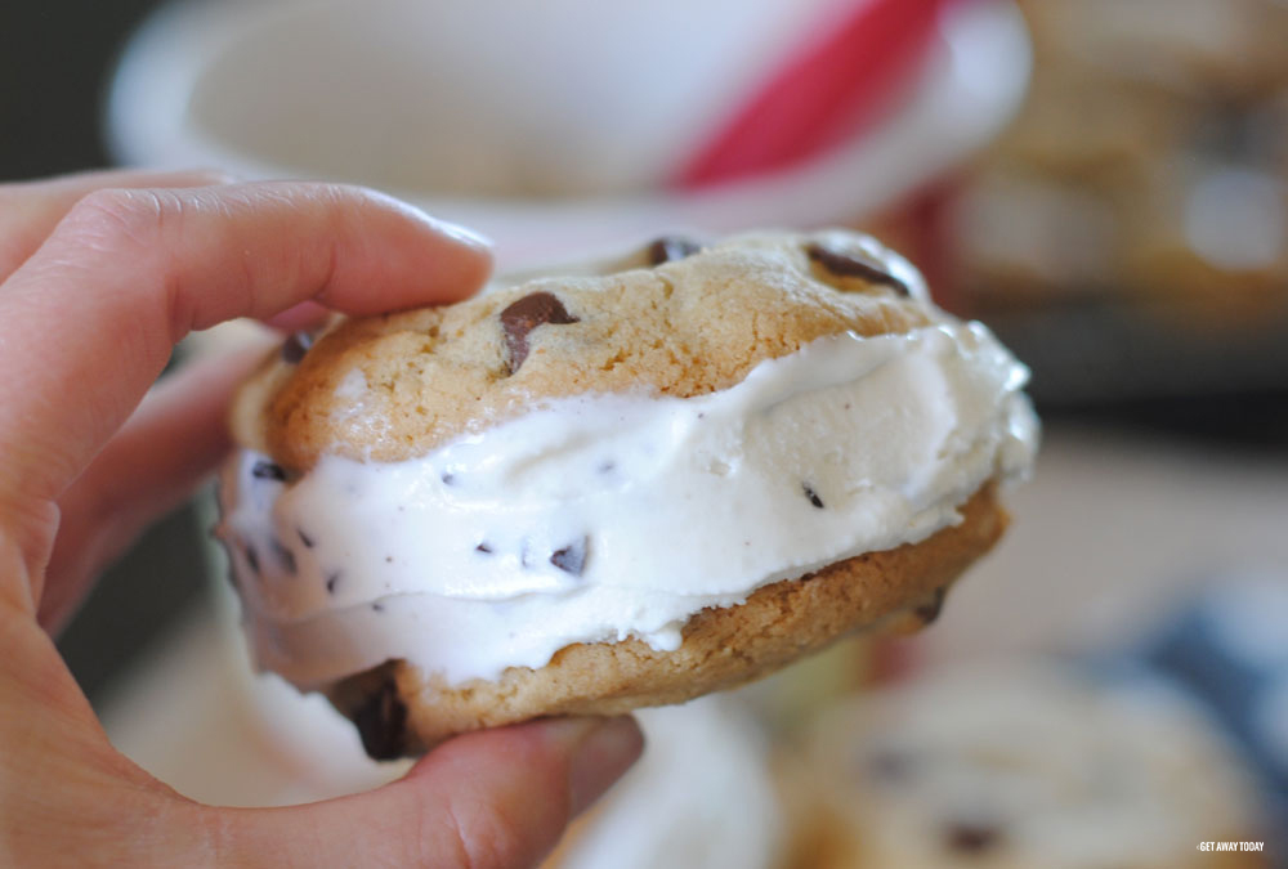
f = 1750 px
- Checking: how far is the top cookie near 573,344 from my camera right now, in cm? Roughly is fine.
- 17 cm
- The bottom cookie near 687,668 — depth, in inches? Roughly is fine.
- 7 in
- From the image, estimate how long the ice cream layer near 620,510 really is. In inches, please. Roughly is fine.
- 3 in
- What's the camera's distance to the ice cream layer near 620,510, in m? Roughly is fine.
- 0.17 m
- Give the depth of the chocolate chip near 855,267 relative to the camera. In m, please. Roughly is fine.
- 0.19 m
